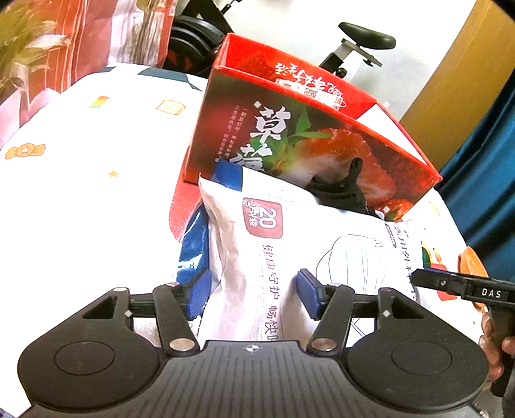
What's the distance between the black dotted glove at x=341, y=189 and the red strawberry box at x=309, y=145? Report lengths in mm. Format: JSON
{"value_mm": 52}
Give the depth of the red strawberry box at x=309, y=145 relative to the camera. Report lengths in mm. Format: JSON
{"value_mm": 207}
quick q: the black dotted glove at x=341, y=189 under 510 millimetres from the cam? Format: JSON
{"value": true}
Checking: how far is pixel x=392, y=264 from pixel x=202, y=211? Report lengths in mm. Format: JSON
{"value_mm": 173}
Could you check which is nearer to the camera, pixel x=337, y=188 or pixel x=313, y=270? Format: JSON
{"value": "pixel x=313, y=270"}
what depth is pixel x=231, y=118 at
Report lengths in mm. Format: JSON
{"value_mm": 186}
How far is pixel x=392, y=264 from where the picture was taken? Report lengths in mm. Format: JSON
{"value_mm": 194}
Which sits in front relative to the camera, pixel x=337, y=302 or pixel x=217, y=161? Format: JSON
{"value": "pixel x=337, y=302"}
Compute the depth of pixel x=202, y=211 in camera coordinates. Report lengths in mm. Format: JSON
{"value_mm": 160}
